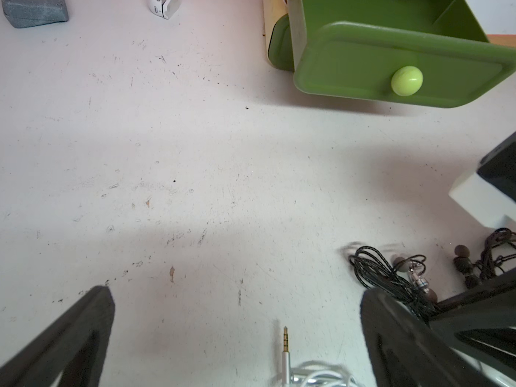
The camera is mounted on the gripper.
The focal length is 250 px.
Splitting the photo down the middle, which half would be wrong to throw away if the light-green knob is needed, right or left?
right

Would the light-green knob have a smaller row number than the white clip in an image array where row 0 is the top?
no

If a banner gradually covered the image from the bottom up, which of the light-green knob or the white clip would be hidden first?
the light-green knob

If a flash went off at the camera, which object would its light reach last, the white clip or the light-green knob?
the white clip

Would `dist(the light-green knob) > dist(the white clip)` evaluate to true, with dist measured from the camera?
no

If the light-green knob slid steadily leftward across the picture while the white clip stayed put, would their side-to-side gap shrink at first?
yes

